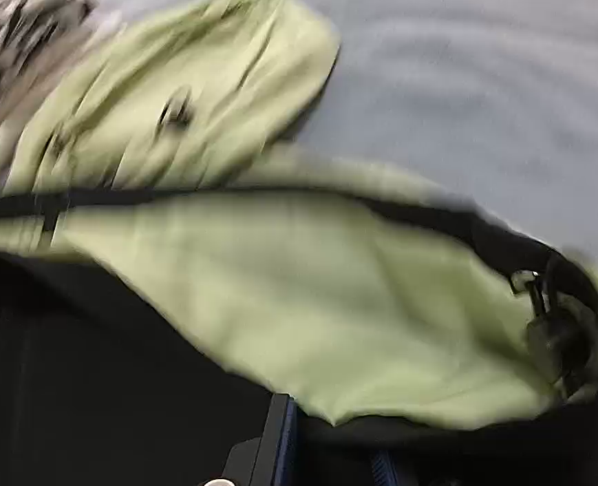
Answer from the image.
Prompt: Compute the depth difference, the surface at 100,289 minus the surface at 385,332. I need it in meters.
Response: 0.037 meters.

Prompt: depth of the surface at 197,335
I need it in meters.
Response: 0.177 meters.

Prompt: Give me the depth of the surface at 411,358. I need it in meters.
Response: 0.155 meters.

Prompt: How big is the depth gap between the surface at 91,113 and the surface at 582,231 in meters?
Response: 0.156 meters.

